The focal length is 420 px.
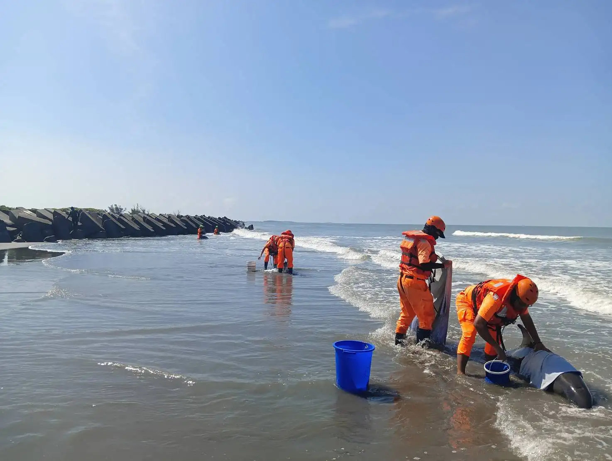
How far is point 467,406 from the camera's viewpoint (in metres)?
4.11

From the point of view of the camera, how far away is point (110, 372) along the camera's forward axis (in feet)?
15.0

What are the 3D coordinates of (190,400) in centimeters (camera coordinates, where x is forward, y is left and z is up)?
(397, 110, -161)

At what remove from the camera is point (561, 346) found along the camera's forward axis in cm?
629

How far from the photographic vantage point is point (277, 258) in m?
14.1

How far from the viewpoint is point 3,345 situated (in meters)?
5.39

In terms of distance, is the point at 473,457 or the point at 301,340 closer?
the point at 473,457

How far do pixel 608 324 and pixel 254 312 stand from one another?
21.6 feet

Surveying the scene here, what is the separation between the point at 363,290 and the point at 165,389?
7489 mm

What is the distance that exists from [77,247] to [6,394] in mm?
20642

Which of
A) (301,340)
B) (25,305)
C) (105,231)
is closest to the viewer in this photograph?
(301,340)

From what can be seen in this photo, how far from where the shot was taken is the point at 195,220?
51562 mm

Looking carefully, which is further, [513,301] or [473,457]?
[513,301]

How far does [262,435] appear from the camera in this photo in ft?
11.1

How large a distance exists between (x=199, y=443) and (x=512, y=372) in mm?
3855

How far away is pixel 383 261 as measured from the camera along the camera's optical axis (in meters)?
19.6

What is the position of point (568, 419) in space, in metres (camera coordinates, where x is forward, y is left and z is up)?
(3.86, -2.42, -1.74)

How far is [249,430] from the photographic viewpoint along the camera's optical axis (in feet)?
11.3

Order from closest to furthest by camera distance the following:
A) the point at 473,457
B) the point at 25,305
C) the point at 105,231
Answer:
the point at 473,457 → the point at 25,305 → the point at 105,231

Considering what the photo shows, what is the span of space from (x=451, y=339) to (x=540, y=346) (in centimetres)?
188

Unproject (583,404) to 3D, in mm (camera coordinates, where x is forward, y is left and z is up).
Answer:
(4113, -2733, -1712)

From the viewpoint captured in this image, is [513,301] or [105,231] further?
[105,231]

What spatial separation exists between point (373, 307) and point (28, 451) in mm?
6781
